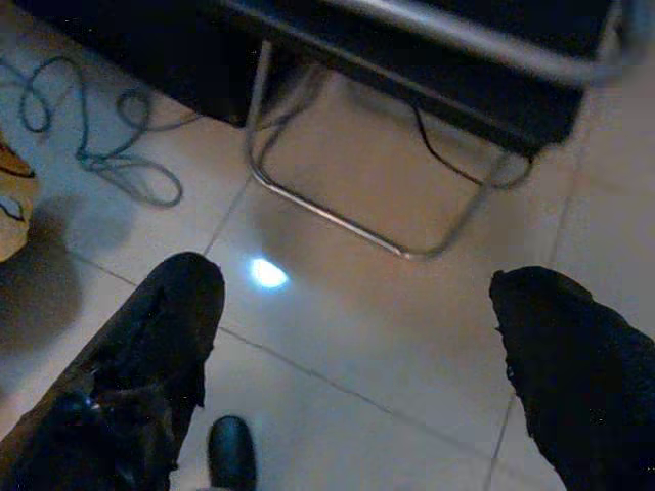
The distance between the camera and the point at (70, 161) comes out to 31.1 inches.
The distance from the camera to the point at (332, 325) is 27.3 inches.
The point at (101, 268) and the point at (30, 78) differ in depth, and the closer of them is the point at (101, 268).
